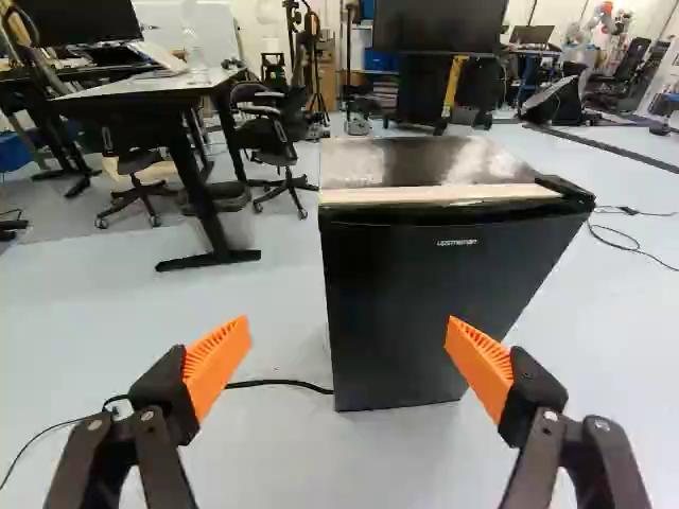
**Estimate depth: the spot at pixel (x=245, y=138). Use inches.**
About 63.4 in.

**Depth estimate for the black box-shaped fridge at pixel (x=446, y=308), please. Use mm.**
About 550 mm.

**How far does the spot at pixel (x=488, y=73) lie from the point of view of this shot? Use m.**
About 3.599 m.

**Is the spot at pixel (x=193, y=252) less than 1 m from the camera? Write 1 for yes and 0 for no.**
0

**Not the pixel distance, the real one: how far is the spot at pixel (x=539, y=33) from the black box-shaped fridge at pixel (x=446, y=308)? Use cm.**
About 657.0 cm.

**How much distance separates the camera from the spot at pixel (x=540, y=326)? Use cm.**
About 116.5 cm.

